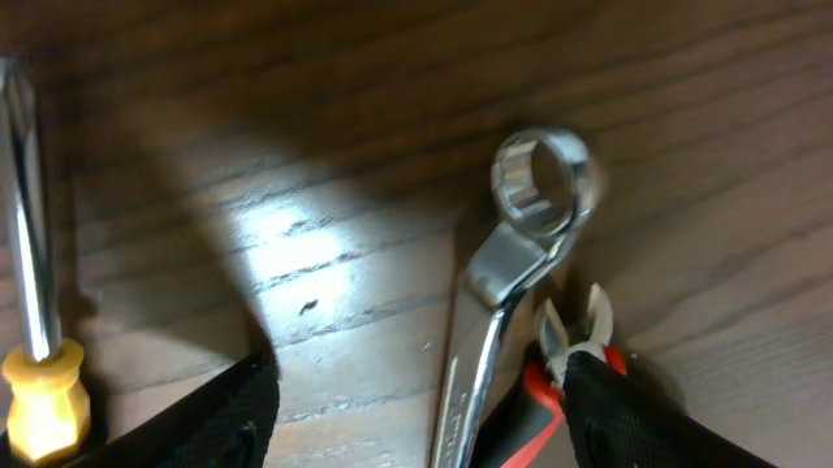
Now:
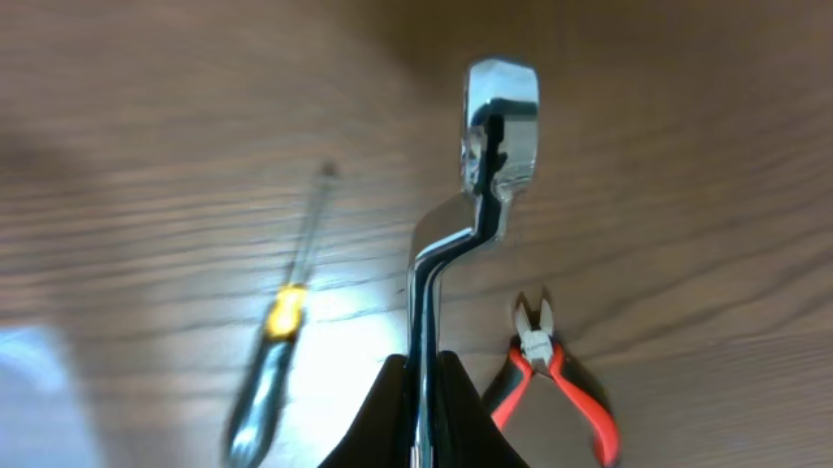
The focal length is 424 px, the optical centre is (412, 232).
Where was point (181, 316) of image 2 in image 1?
out of view
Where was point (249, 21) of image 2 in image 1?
out of view
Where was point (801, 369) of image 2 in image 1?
out of view
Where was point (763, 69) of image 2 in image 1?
out of view
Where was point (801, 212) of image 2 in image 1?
out of view
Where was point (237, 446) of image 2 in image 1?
out of view
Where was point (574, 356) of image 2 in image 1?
[642, 351]
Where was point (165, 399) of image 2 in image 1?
out of view
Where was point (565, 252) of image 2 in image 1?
[651, 185]
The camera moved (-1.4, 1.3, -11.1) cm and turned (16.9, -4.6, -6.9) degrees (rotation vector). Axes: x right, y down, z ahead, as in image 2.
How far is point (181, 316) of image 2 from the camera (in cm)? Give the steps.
Same point in image 1: out of view, so can't triangulate
Depth by eye: about 19.2 cm
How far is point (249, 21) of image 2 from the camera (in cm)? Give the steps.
Same point in image 1: out of view, so can't triangulate
Depth by eye: about 15.9 cm
